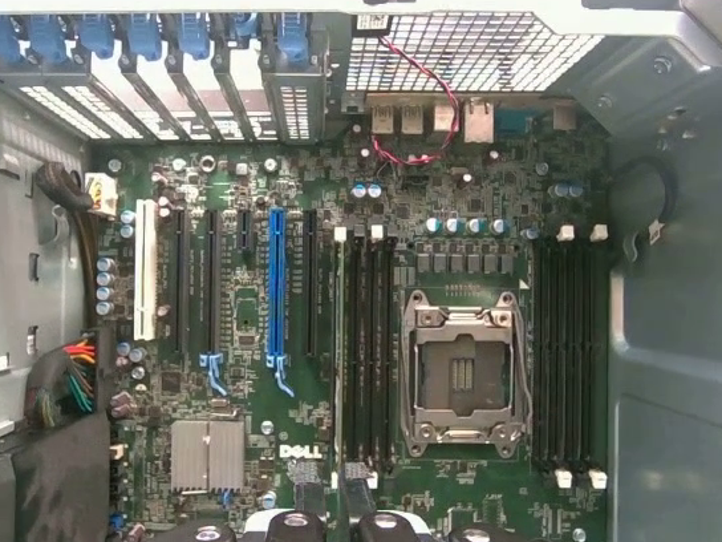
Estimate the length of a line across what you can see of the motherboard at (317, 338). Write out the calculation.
Physical size ~ 30.8 cm
Endpoints: (120, 338), (605, 338)
Apparent size = 605 - 120 = 485 px
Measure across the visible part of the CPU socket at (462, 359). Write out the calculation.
Physical size ~ 8.4 cm
Endpoints: (461, 442), (464, 306)
Apparent size = sqrt((464 - 461)**2 + (442 - 306)**2) = 136 px
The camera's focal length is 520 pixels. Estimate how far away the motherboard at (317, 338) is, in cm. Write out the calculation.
Depth = focal length * physical size / apparent size = 520 * 30.8 / 485 = 33.0 cm
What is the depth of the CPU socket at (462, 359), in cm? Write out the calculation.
Depth = focal length * physical size / apparent size = 520 * 8.4 / 136 = 32.1 cm
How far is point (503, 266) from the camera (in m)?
0.325
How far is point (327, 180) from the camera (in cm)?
33.5
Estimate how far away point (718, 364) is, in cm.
24.2
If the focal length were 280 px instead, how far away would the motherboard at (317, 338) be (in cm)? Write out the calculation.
Depth = focal length * physical size / apparent size = 280 * 30.8 / 485 = 17.8 cm
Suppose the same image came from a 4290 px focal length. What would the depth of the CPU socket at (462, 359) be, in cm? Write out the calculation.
Depth = focal length * physical size / apparent size = 4290 * 8.4 / 136 = 265.0 cm
